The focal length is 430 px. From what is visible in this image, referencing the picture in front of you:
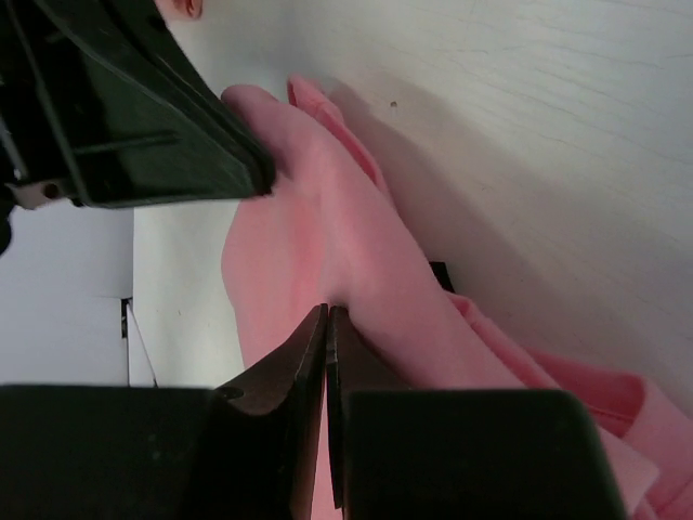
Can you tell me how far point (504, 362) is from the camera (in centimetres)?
12.9

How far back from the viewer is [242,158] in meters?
0.142

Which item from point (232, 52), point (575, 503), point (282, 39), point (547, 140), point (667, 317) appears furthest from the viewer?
point (232, 52)

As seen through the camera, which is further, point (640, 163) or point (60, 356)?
point (60, 356)

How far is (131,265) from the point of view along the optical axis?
2.521 feet

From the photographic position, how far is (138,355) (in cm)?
76.1

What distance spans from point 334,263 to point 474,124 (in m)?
0.071

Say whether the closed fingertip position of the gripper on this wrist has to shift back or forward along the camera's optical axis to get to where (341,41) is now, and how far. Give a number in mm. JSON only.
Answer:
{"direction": "forward", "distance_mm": 55}

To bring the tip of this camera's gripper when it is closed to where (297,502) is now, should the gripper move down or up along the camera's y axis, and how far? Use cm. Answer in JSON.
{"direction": "down", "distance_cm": 2.6}

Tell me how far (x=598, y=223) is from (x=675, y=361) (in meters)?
0.041

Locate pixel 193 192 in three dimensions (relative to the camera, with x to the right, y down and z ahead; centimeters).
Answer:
(-5.8, -2.8, 16.1)

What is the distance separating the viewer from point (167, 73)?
0.151m

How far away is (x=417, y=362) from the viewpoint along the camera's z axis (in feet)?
0.371

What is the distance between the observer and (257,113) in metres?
0.167

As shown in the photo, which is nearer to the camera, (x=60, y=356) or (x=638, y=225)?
(x=638, y=225)

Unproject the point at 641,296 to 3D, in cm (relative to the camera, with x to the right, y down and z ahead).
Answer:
(7.9, 0.8, 11.3)

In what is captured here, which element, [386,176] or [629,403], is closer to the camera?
[629,403]

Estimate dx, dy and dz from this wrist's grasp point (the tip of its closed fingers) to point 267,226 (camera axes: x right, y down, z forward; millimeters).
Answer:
(-35, -37, 74)

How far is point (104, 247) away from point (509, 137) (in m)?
0.745

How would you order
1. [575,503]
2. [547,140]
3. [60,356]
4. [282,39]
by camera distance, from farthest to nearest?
1. [60,356]
2. [282,39]
3. [547,140]
4. [575,503]

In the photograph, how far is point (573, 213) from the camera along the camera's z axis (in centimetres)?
12.5

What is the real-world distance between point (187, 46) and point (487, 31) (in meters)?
0.334

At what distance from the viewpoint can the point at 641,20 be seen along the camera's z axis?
0.107 metres

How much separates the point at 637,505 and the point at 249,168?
0.469 feet

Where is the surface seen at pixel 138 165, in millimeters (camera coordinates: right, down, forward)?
(-84, -41, 169)

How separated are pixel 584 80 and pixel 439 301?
0.075 metres

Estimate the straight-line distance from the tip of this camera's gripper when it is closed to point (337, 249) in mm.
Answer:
25
